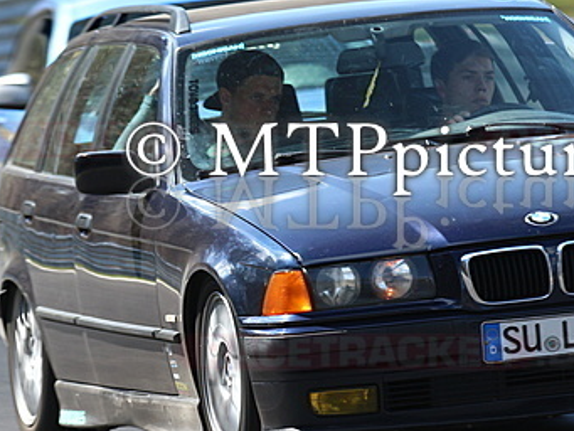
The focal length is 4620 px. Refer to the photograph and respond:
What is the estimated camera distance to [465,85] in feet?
50.7

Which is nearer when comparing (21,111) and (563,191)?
(563,191)

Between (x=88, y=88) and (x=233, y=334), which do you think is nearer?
(x=233, y=334)

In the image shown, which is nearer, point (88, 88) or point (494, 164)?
point (494, 164)

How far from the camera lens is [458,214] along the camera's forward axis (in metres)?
13.5

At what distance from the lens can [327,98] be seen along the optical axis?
1525 centimetres

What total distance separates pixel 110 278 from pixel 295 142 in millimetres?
1075

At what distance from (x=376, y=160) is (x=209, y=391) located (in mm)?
890

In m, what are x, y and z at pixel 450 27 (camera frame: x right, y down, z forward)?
(0.56, -0.64, 15.83)

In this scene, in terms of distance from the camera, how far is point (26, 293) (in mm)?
17593

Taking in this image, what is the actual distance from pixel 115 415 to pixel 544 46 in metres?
1.97

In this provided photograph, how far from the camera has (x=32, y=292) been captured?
1742cm

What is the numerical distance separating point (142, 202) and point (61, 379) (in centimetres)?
170

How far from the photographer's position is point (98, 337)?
15952 mm

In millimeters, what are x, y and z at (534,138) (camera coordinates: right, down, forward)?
(794, -246, 14812)

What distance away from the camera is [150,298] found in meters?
14.9

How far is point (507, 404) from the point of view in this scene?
13383 millimetres

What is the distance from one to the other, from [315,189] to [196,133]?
1.33 meters

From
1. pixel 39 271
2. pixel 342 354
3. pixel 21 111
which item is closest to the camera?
pixel 342 354

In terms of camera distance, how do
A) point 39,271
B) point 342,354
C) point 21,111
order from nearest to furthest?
point 342,354, point 39,271, point 21,111

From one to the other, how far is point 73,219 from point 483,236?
3.35m

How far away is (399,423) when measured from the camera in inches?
528

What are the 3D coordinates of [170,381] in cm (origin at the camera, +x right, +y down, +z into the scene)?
(-37, 53, 1482)
